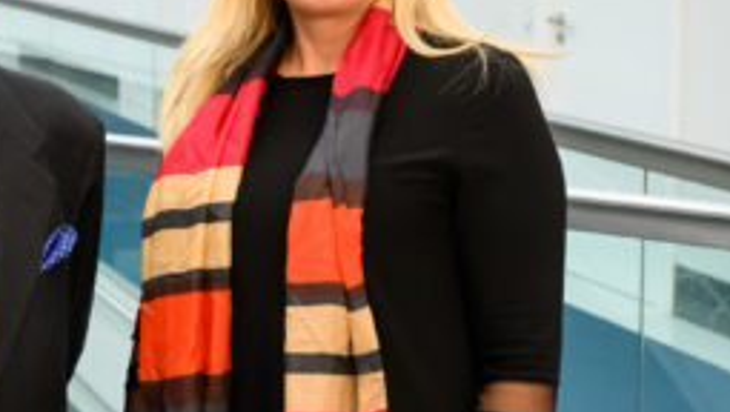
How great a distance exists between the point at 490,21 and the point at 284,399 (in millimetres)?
7258

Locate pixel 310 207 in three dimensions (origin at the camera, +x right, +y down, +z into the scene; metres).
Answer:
(-0.05, 0.00, 1.62)

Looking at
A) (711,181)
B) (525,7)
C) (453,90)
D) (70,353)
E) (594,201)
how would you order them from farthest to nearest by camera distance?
(525,7) > (711,181) > (594,201) > (70,353) > (453,90)

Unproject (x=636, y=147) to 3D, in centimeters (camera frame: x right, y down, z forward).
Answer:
(78, -17, 488)

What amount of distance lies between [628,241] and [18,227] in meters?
1.22

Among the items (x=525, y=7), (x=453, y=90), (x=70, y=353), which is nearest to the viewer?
(x=453, y=90)

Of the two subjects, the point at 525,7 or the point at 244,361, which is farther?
the point at 525,7

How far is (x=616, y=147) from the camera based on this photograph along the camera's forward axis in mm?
4966

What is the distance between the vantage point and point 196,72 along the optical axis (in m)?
1.84

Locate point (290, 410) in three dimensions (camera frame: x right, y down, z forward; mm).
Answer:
(-73, 201, 1629)

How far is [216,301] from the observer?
1667 mm

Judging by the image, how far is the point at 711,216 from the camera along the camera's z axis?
2.36 meters

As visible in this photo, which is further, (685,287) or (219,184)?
(685,287)

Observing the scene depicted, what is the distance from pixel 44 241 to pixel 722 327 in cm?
119

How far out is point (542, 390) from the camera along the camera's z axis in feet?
5.38

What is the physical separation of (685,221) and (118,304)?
4.47 feet

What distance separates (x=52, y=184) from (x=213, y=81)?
24cm

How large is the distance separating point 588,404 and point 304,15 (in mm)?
1168

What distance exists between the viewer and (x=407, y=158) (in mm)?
1630

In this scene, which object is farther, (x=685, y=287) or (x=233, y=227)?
(x=685, y=287)

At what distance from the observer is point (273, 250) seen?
1.67 metres

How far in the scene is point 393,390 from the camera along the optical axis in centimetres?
165

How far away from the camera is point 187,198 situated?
170 centimetres
